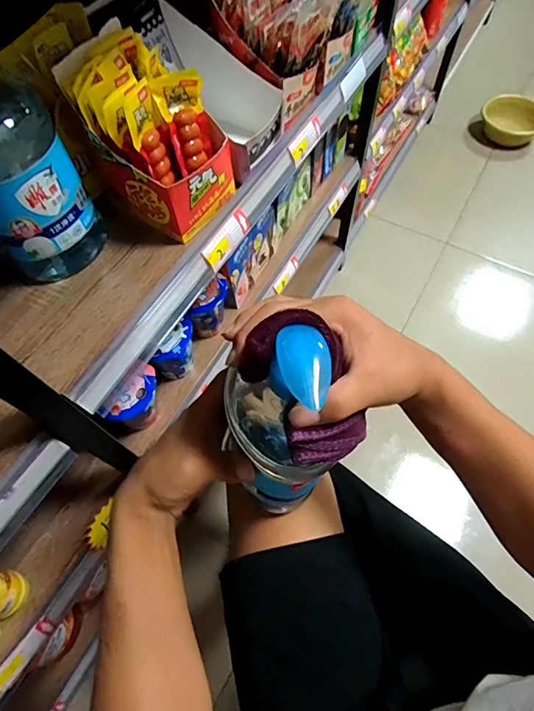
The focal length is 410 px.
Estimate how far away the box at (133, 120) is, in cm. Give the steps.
Edges: (101, 28), (200, 229)
True size ≈ 27.1 cm
Size in the image = √((200 - 101)² + (229 - 28)²) = 224 px
Distance from the camera = focal length × true size / size in the image = 410 × 27.1 / 224 = 49.6 cm
